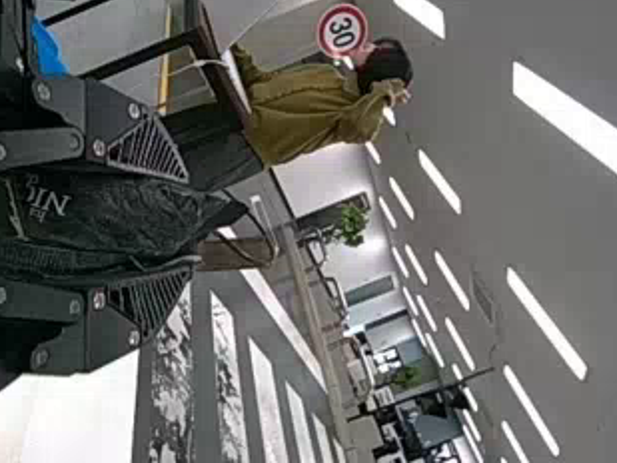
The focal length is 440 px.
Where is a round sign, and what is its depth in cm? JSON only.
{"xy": [342, 26], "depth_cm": 372.0}
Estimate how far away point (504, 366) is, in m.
6.211
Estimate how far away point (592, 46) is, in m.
2.369
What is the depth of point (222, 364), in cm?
298.5
